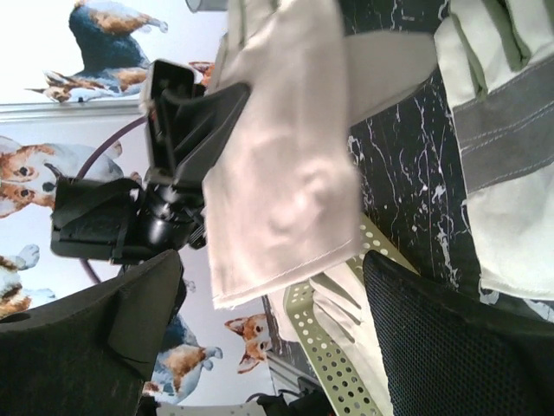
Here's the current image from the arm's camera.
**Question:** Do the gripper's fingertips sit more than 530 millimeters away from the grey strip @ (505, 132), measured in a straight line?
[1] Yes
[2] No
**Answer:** [2]

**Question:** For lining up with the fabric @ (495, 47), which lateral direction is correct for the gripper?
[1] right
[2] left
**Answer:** [1]

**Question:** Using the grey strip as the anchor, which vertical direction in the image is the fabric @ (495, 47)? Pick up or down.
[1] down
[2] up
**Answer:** [2]

